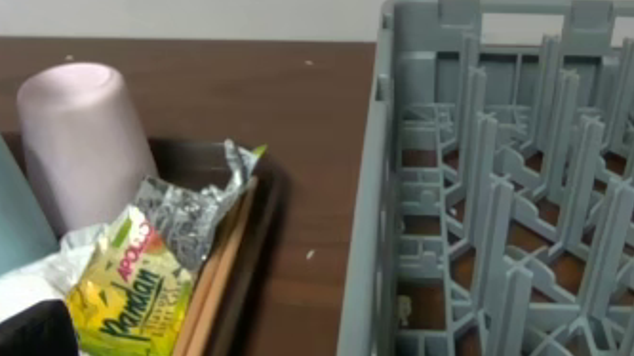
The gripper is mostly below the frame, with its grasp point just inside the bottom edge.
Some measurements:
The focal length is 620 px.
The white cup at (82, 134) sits 0.286 metres from the gripper's fingertips.
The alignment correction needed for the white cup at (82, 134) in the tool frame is 0.165 metres to the left and 0.070 metres down.
